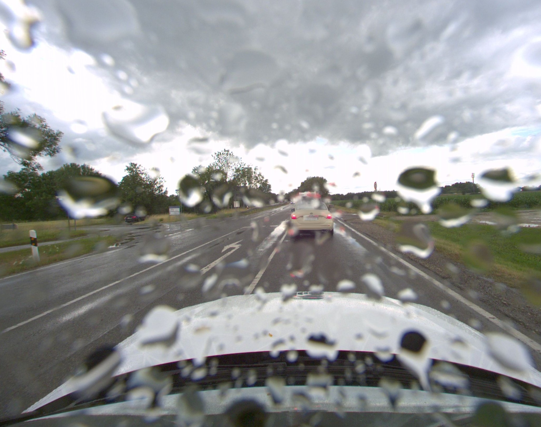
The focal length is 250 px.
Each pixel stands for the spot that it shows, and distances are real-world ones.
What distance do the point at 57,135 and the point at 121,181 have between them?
129 feet

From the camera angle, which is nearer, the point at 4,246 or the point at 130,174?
the point at 4,246

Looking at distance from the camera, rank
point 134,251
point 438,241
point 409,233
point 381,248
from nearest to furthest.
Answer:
1. point 381,248
2. point 438,241
3. point 134,251
4. point 409,233

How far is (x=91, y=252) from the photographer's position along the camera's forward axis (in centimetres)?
1004

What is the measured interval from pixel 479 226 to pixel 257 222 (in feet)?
47.2

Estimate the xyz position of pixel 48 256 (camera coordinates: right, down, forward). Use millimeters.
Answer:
(-6969, 1310, 9105)

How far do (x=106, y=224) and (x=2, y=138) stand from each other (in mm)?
33814

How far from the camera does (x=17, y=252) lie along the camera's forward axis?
36.4 ft

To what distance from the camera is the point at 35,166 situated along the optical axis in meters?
15.3

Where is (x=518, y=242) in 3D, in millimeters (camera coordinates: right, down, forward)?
(9748, 1163, 8957)

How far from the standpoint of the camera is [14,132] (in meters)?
14.0

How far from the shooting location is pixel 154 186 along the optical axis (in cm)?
5622

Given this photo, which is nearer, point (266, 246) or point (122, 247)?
point (266, 246)

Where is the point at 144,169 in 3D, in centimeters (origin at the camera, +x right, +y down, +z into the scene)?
(-2552, -911, 5558)

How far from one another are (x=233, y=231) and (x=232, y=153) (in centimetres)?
3968

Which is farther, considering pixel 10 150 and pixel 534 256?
pixel 10 150

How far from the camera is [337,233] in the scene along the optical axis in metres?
10.3

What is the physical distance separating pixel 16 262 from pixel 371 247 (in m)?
10.6

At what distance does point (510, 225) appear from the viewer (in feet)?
44.7

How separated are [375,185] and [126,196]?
1888 inches

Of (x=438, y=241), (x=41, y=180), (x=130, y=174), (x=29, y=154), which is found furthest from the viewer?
(x=41, y=180)

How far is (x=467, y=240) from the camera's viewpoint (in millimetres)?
10277

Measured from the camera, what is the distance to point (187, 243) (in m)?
10.4
